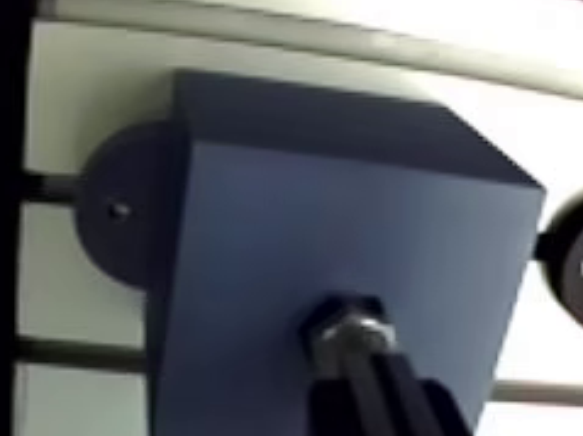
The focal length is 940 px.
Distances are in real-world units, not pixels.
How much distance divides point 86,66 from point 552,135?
13.1 cm

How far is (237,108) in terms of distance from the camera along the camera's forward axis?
0.209 m

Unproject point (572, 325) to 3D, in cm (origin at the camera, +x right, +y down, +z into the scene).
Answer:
(9.0, 3.3, 28.8)

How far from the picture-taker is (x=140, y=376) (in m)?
0.271

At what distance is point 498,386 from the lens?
0.297 m

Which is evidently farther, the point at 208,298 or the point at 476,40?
the point at 476,40

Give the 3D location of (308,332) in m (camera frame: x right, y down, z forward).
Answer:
(0.004, 0.023, 0.191)

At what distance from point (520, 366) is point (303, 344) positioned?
12.1 cm

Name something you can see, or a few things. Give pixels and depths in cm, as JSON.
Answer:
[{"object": "bolt", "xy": [347, 327], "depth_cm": 18.6}]

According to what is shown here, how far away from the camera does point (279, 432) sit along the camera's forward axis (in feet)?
0.663

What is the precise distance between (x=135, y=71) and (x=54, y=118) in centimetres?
2.4

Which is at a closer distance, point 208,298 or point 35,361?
point 208,298

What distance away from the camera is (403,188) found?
18.6 cm

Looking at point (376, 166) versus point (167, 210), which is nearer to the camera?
point (376, 166)

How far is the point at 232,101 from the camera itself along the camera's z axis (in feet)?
0.706

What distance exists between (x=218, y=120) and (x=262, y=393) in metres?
0.059

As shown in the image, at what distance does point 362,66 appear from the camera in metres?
0.249

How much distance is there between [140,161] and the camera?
0.240 m
